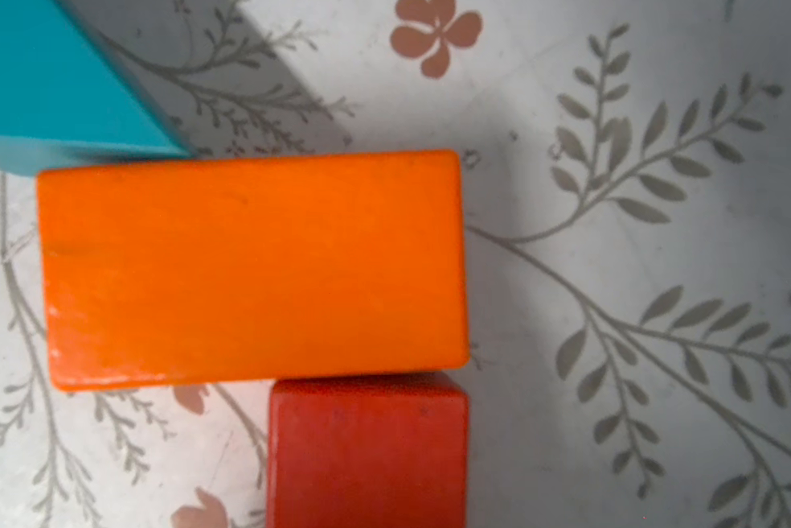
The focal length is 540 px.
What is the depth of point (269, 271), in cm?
7.7
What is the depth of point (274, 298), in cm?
7.7
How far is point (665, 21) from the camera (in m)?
0.107
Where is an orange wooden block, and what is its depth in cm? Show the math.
Pixel: (241, 267)
Edges: (44, 280), (463, 257)
Span in the image = sqrt((463 - 44)**2 + (280 - 257)**2) = 420 px
True span ~ 5.9 cm
Depth = focal length * true span / span in the image = 540 * 5.9 / 420 = 7.6 cm
